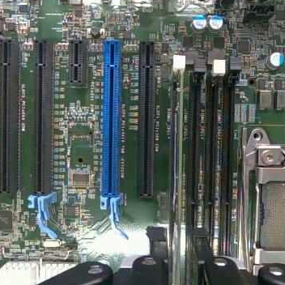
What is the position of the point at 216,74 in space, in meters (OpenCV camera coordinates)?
(0.040, -0.037, 0.171)

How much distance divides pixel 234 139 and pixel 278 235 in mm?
63

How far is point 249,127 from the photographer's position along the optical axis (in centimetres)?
18.7

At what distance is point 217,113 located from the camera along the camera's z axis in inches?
7.37

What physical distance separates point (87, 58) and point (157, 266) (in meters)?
0.131

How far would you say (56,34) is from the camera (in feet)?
0.631

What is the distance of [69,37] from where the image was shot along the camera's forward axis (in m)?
0.192

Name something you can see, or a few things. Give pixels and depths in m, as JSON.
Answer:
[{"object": "green motherboard", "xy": [81, 150], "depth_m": 0.194}, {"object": "thin green ram stick", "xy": [182, 183], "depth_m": 0.190}]

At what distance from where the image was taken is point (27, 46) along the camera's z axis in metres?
0.194

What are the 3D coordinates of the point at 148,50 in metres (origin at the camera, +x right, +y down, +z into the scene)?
(0.004, -0.053, 0.185)

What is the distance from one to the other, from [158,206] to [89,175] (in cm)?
4.5

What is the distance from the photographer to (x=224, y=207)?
18.8 centimetres

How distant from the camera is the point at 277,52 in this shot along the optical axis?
0.580 feet

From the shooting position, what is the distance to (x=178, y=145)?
18.9 centimetres
